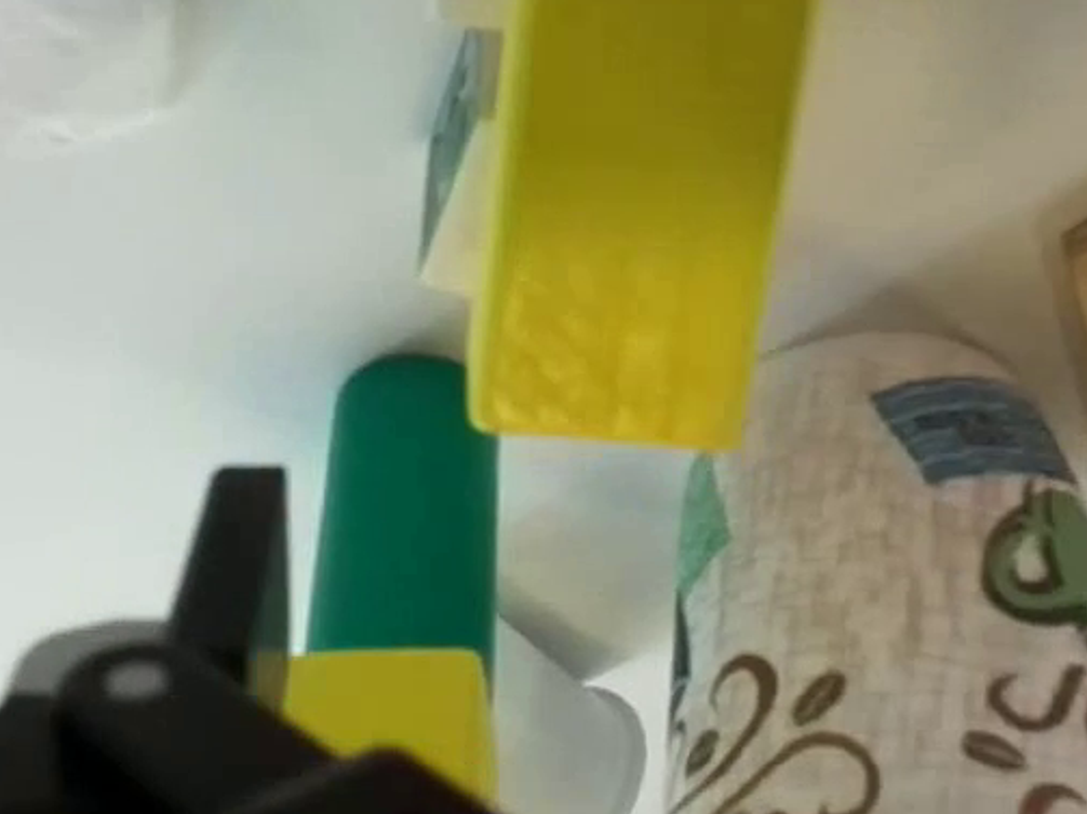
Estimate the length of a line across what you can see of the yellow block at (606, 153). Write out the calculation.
True span ≈ 2.9 cm
Edge pixels: (498, 137), (780, 180)
Apparent span = √((780 - 498)² + (180 - 137)²) = 285 px
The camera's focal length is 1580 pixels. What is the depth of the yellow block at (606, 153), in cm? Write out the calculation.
Depth = focal length · true span / apparent span = 1580 · 2.9 / 285 = 16.1 cm
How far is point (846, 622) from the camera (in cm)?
21.0
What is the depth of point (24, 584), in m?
0.313
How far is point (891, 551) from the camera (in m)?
0.217
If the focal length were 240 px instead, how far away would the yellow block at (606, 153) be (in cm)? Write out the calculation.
Depth = focal length · true span / apparent span = 240 · 2.9 / 285 = 2.4 cm
